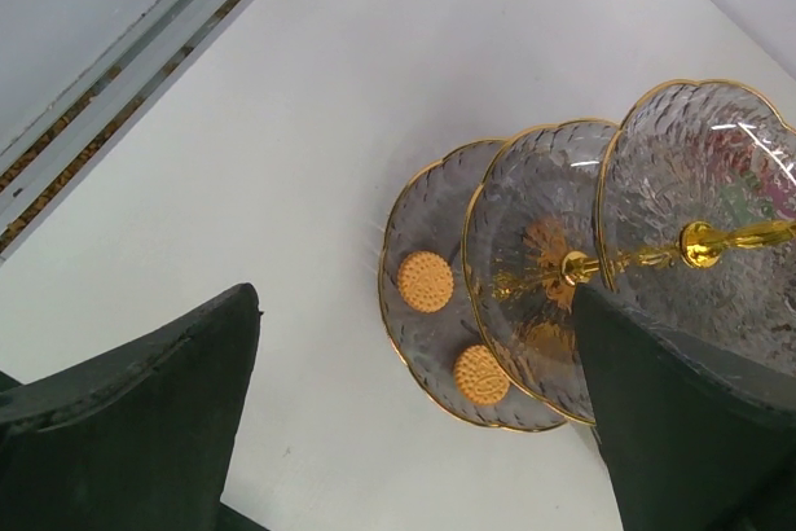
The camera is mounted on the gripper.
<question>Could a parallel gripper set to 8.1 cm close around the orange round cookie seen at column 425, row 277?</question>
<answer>yes</answer>
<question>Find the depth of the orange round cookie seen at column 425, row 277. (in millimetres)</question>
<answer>450 mm</answer>
